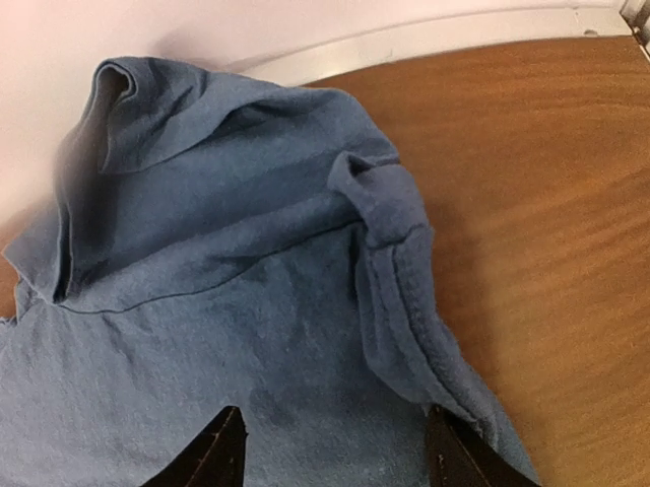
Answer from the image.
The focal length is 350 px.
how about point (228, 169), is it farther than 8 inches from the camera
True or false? false
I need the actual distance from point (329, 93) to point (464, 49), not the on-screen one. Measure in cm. around 6.1 centimeters
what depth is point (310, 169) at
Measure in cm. around 11.5 centimeters
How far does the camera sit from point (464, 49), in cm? around 11.8 centimeters
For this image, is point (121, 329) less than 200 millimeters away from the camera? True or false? true
